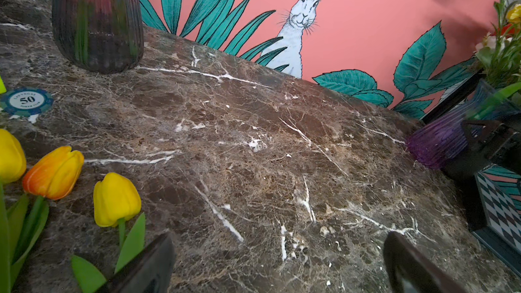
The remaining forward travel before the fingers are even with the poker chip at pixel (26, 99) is 16.4 cm.
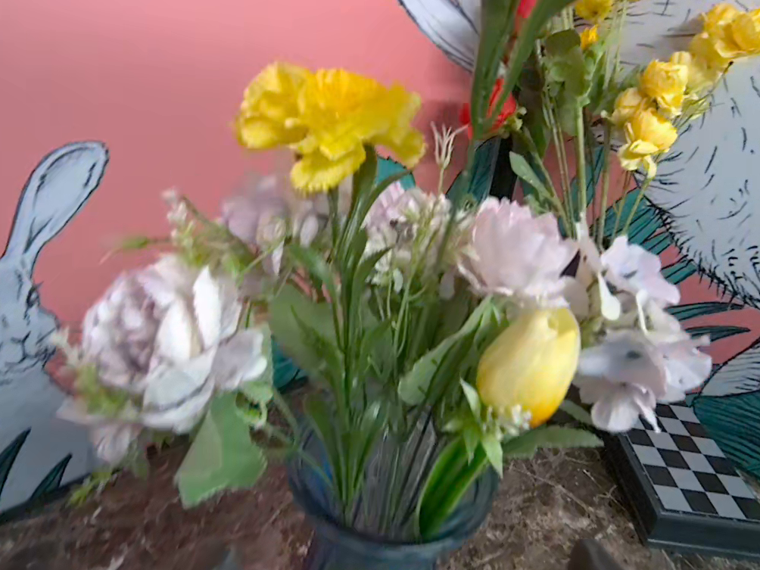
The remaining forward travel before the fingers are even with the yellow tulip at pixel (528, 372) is 8.5 cm.
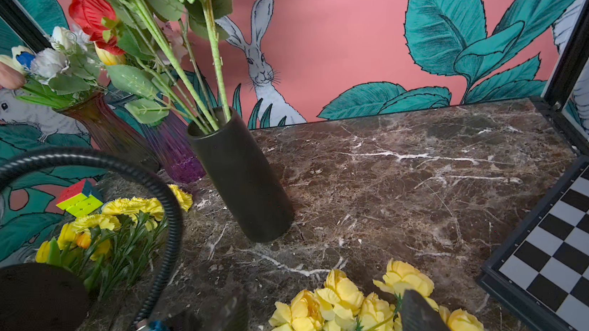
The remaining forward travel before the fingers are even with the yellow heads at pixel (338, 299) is 12.6 cm.
